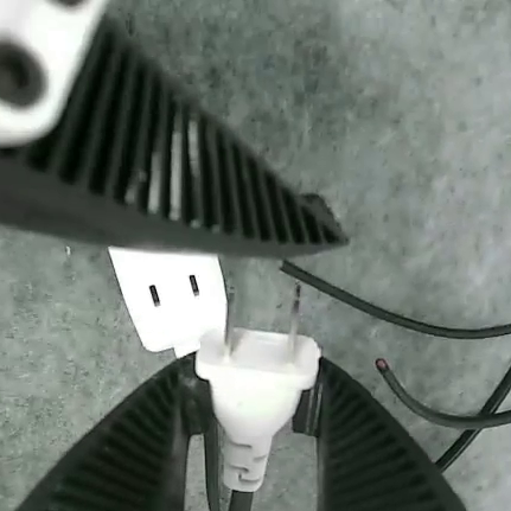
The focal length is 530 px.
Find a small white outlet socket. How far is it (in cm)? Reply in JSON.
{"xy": [167, 296], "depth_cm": 15.8}
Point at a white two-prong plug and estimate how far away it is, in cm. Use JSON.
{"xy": [256, 353], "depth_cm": 11.1}
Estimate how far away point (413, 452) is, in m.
0.092
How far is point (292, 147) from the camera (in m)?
0.176
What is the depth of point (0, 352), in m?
0.170
